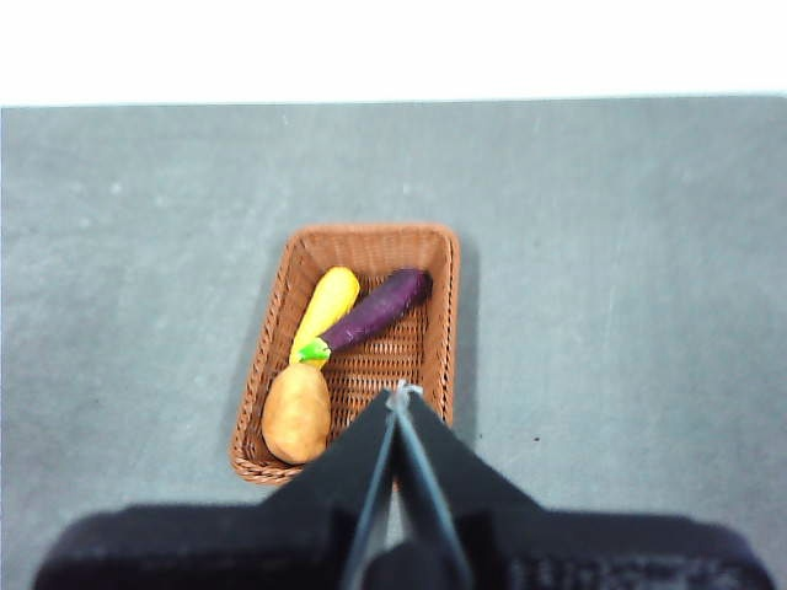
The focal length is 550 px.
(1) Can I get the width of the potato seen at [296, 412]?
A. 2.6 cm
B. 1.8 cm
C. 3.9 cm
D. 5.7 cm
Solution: D. 5.7 cm
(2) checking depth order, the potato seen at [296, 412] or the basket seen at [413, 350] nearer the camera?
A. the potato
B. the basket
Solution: A. the potato
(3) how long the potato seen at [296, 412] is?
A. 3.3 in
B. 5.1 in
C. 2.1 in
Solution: A. 3.3 in
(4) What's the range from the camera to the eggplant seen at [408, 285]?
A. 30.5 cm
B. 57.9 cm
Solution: B. 57.9 cm
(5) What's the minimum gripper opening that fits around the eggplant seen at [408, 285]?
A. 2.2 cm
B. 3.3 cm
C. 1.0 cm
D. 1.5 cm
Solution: B. 3.3 cm
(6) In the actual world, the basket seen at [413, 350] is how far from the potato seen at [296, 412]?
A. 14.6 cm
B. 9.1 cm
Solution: A. 14.6 cm
